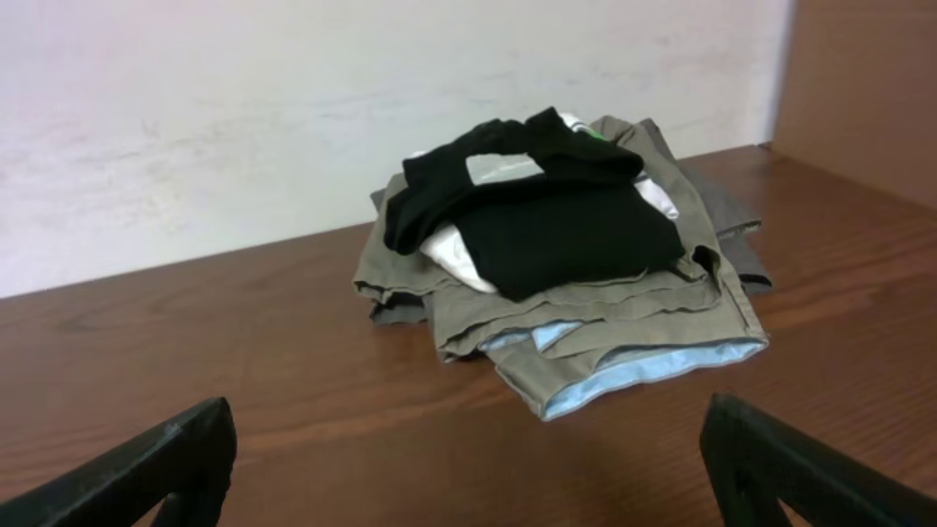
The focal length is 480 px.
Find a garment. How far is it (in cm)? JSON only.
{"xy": [538, 251], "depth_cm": 33.4}
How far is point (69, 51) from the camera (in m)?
0.475
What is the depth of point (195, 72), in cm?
50.3
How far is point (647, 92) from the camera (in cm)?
60.9
